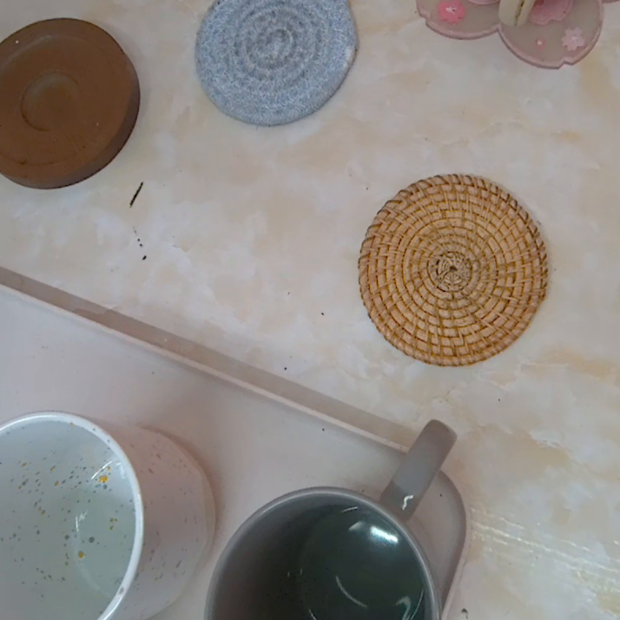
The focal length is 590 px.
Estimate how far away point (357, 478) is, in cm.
31.7
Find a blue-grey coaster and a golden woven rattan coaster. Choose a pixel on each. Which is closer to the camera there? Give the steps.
Blue-grey coaster: pixel (277, 31), depth ≈ 37.6 cm
Golden woven rattan coaster: pixel (451, 248), depth ≈ 33.8 cm
Comparison: 33.8 < 37.6
Closer to the camera: golden woven rattan coaster
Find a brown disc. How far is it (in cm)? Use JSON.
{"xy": [57, 92], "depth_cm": 37.8}
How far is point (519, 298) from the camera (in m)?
0.330
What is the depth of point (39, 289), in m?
0.358
